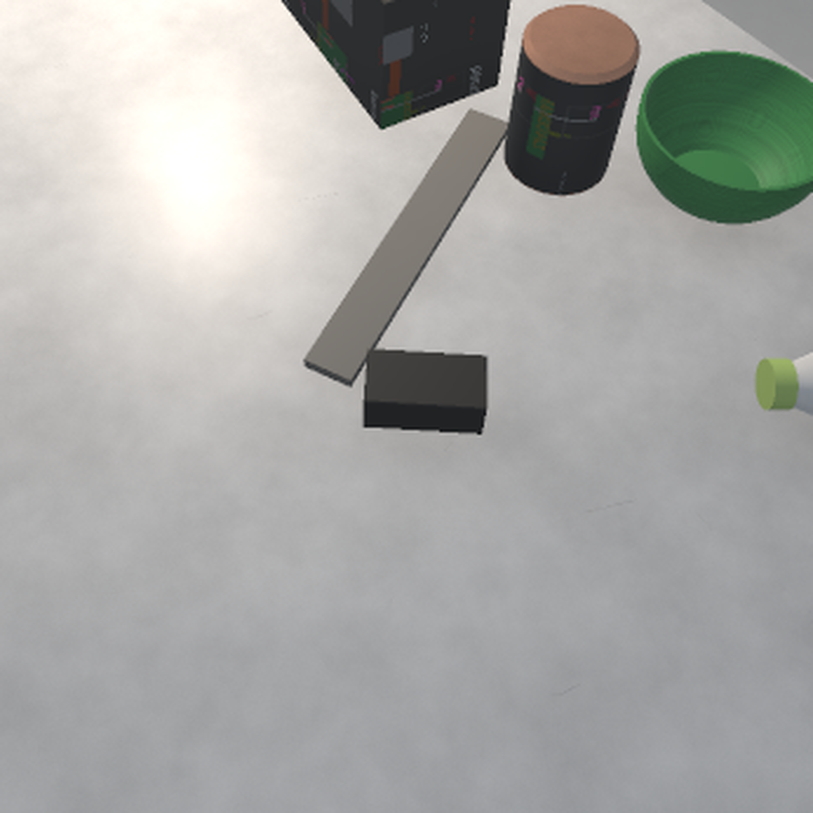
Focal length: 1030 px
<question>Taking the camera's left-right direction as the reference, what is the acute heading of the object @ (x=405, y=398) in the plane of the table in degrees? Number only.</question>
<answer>3</answer>
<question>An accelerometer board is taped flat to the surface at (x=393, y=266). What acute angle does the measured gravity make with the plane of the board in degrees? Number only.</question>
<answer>90</answer>
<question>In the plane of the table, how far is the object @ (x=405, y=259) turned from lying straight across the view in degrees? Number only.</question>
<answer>64</answer>
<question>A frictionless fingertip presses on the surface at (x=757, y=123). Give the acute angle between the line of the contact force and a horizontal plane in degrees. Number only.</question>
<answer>33</answer>
